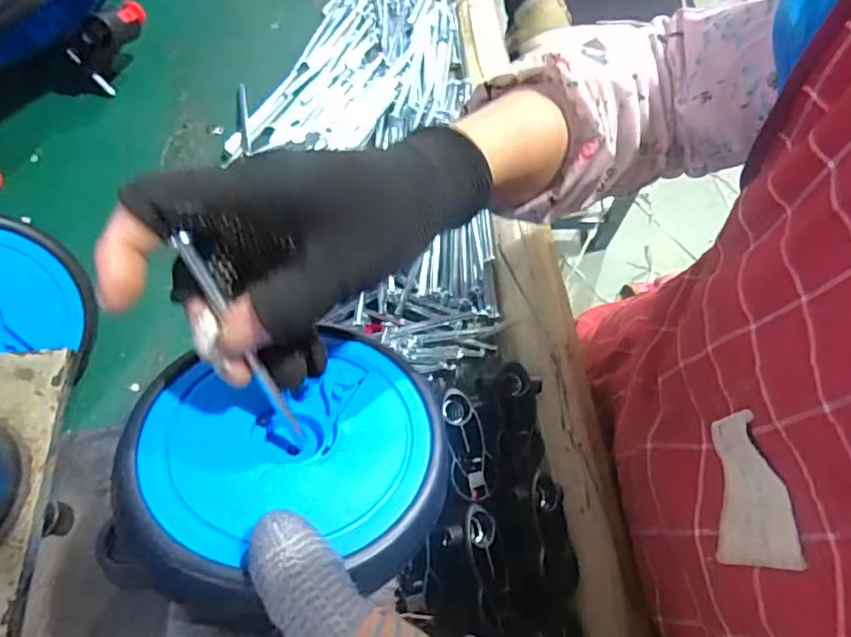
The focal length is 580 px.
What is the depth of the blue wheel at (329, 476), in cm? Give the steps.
Edge pixels: (111, 478), (449, 478)
Physical span ≈ 14.6 cm
Span in the image = 449 − 111 = 338 px
Depth = focal length × physical span ÷ span in the image = 580 × 14.6 ÷ 338 = 25.1 cm
